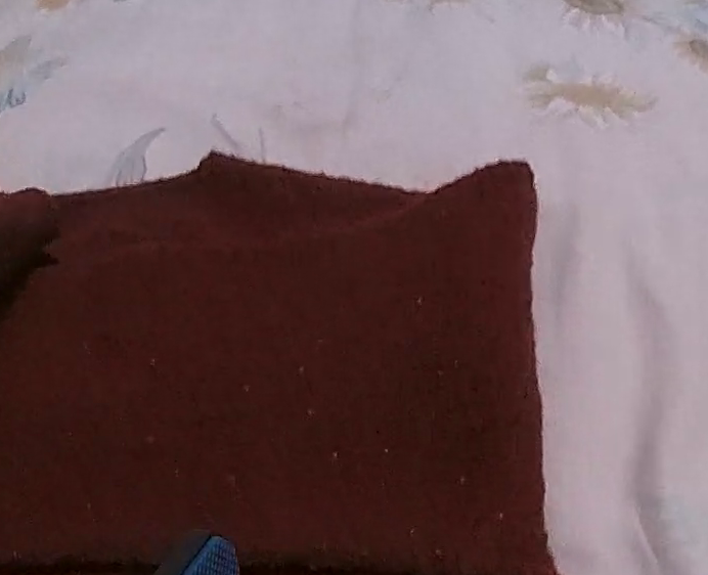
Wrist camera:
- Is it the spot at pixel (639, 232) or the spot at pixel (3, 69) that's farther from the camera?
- The spot at pixel (3, 69).
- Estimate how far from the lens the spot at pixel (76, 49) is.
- Roughly 506 mm.
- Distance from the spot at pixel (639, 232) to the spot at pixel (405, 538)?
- Roughly 183 mm.
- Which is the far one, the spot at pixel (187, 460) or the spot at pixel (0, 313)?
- The spot at pixel (0, 313).
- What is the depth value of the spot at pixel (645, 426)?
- Roughly 217 mm.
